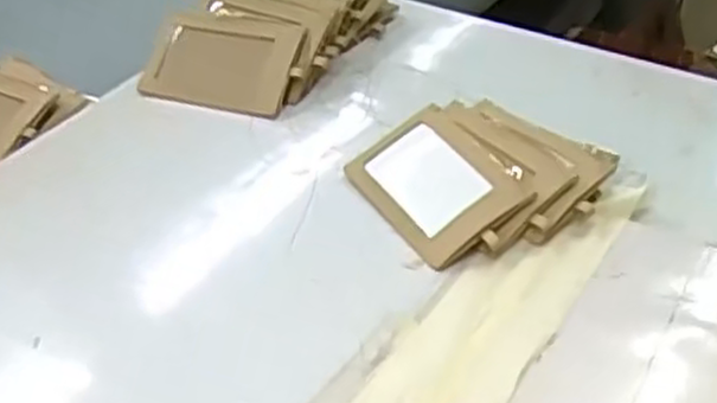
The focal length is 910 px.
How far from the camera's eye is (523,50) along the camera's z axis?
27.17 inches

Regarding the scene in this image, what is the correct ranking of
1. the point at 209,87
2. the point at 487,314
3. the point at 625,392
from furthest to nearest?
the point at 209,87
the point at 487,314
the point at 625,392

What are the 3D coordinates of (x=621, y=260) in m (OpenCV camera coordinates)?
(0.149, 0.033, 0.505)

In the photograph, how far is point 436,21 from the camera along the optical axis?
0.73 metres

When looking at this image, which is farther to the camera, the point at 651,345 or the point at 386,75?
the point at 386,75

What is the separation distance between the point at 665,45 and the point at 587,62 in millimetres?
1134

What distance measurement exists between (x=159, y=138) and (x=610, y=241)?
30.9cm

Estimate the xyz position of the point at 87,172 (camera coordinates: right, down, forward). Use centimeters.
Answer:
(-17.6, -1.9, 60.4)

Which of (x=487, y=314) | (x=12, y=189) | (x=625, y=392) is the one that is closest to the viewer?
(x=625, y=392)

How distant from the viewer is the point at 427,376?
1.489 feet

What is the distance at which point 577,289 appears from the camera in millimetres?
492

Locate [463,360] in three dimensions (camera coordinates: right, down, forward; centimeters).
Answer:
(5.4, 8.2, 45.9)

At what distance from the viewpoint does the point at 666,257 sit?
0.50 meters

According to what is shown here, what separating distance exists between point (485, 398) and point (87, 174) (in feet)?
1.02

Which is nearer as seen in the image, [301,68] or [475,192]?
[475,192]

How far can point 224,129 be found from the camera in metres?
0.63

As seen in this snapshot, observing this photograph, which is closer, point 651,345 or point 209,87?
point 651,345

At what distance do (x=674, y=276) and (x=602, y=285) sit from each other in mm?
40

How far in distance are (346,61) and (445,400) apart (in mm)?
334

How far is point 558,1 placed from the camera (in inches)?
58.05

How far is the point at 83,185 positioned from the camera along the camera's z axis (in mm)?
592

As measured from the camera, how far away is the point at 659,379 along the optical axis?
437 millimetres

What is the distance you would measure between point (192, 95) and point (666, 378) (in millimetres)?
387
